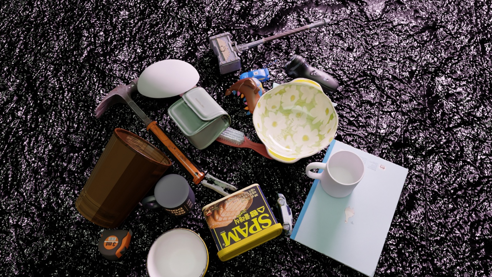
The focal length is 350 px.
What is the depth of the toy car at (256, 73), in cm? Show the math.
Edge pixels: (240, 79), (269, 72)
Actual size parallel to the image plane ≈ 7.4 cm
Apparent size = √((269 - 240)² + (79 - 72)²) = 30 px
Distance = focal length · actual size / apparent size = 350 · 7.4 / 30 = 86.3 cm
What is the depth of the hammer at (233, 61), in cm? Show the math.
Edge pixels: (214, 54), (329, 21)
Actual size parallel to the image plane ≈ 31.4 cm
Apparent size = √((329 - 214)² + (54 - 21)²) = 120 px
Distance = focal length · actual size / apparent size = 350 · 31.4 / 120 = 91.6 cm
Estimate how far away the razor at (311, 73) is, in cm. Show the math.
Edge pixels: (288, 61), (334, 91)
Actual size parallel to the image plane ≈ 13.5 cm
Apparent size = √((334 - 288)² + (91 - 61)²) = 55 px
Distance = focal length · actual size / apparent size = 350 · 13.5 / 55 = 85.9 cm
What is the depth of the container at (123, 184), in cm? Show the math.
Edge pixels: (146, 140), (99, 226)
Actual size parallel to the image plane ≈ 20.0 cm
Apparent size = √((146 - 99)² + (226 - 140)²) = 98 px
Distance = focal length · actual size / apparent size = 350 · 20.0 / 98 = 71.4 cm
